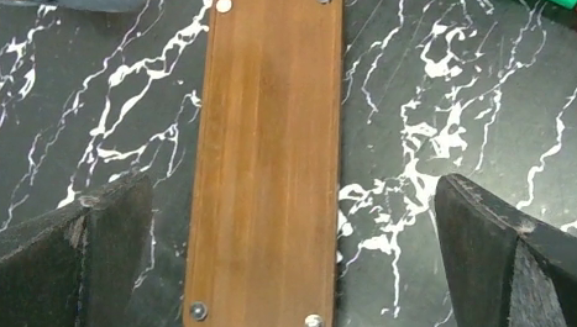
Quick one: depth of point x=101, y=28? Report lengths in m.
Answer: about 0.455 metres
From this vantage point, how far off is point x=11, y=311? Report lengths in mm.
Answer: about 84 millimetres
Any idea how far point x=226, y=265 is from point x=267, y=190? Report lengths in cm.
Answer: about 5.6 centimetres
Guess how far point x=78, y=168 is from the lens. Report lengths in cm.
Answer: about 43.8 centimetres
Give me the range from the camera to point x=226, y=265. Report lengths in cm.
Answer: about 36.3 centimetres
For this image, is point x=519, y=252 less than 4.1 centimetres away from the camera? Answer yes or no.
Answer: no
